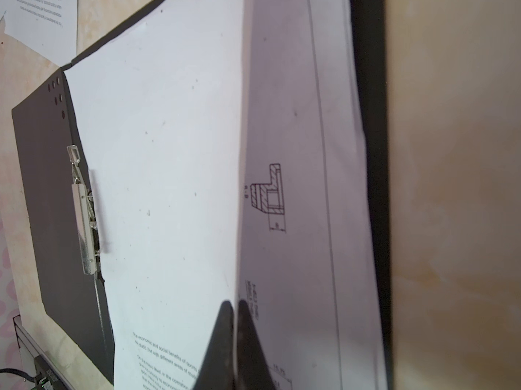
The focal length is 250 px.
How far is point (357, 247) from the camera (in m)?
0.088
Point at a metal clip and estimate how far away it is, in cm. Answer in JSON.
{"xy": [83, 197], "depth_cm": 21.9}
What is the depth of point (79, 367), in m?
0.334
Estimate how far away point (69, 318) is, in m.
0.327
